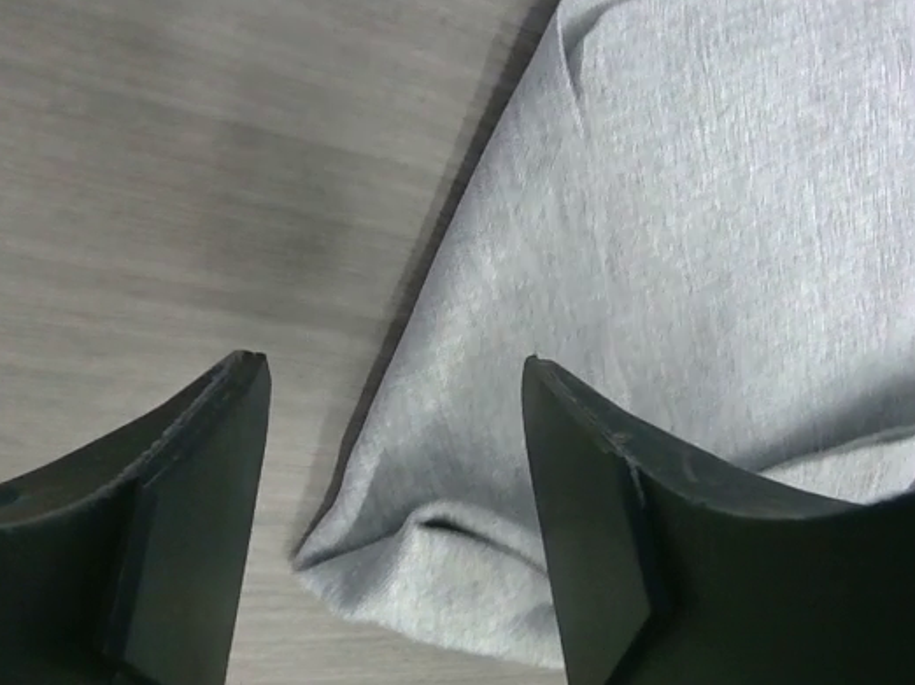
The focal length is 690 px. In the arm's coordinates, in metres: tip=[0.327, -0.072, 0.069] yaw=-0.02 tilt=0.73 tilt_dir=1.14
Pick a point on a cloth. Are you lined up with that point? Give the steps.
Cloth: at (691, 223)
Going straight down, the gripper lands at: (329, 311)
Gap right in the picture ≈ 0.129 m
Gap up in the picture ≈ 0.022 m
Picture right, in the arm's axes = (cos(yaw), sin(yaw)) = (cos(-0.02), sin(-0.02)) = (1.000, -0.020)
Picture up, in the arm's axes = (-sin(yaw), cos(yaw)) = (0.020, 1.000)
Move = gap right * picture right + gap up * picture up = 0.129 * (1.000, -0.020) + 0.022 * (0.020, 1.000) = (0.129, 0.019) m
Goal = tip + move = (0.327, -0.072) + (0.129, 0.019) = (0.456, -0.053) m
Length of the move = sqrt(0.129^2 + 0.019^2) = 0.130 m
Lined up (within 0.02 m)? 0.130 >= 0.02, so no
